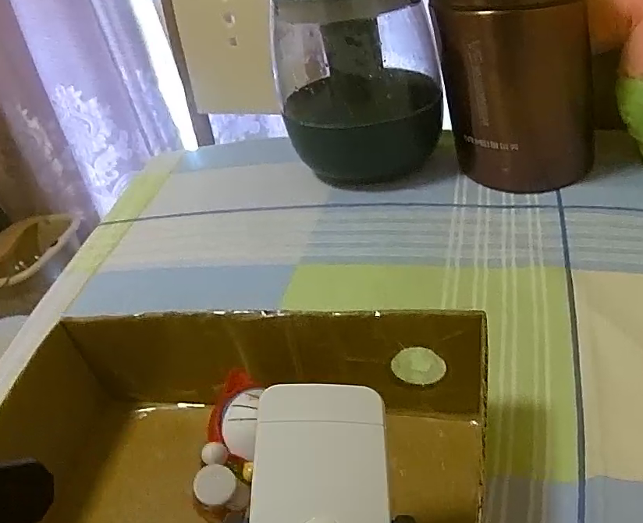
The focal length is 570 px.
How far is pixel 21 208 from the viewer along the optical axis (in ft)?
6.150

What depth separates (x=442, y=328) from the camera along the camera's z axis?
0.236m

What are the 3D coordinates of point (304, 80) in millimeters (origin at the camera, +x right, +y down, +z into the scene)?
(-12, -140, 434)

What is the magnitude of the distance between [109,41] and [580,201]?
1.381m

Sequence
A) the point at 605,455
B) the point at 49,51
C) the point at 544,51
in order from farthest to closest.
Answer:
the point at 49,51, the point at 544,51, the point at 605,455

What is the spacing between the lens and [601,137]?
449mm

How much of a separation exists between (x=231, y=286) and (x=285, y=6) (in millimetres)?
206

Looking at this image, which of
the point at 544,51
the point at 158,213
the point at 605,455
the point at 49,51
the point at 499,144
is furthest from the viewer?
the point at 49,51

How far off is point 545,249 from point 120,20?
1.363m

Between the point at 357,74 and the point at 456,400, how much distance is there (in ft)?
0.874

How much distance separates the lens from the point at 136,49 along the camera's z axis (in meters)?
1.411

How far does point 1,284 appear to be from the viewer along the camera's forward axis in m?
1.546

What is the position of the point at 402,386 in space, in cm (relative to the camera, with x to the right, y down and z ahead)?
(3.7, 5.6, 25.9)

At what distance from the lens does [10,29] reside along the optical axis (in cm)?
141.2

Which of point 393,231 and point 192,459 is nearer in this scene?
point 192,459

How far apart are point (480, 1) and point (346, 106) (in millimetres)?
127

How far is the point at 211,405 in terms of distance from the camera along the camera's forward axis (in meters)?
0.296

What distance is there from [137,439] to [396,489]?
0.463 feet

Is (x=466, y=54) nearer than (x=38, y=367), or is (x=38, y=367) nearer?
(x=38, y=367)

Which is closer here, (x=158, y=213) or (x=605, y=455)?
(x=605, y=455)

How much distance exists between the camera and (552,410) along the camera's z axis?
10.04 inches

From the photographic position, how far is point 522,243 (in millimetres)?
361

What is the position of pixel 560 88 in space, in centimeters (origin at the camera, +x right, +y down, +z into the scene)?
(16.2, -12.6, 36.9)
